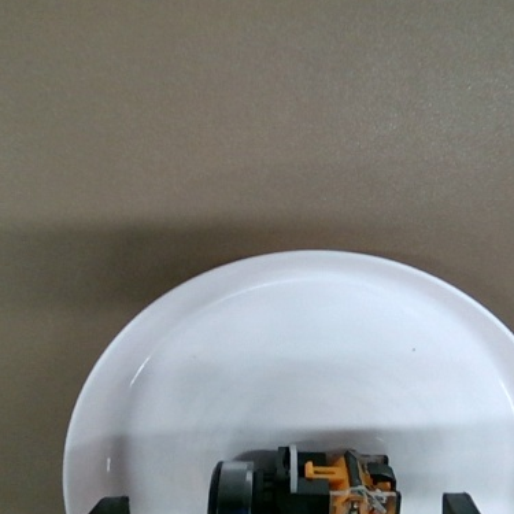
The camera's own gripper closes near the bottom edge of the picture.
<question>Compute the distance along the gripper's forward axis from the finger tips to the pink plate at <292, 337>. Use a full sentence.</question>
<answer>To be level with the pink plate at <292, 337>, the gripper must still advance 37 mm.</answer>
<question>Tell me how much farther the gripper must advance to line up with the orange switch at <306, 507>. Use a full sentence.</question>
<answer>To be level with the orange switch at <306, 507>, the gripper must still advance 14 mm.</answer>
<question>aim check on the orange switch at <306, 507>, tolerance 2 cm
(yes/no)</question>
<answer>Yes</answer>
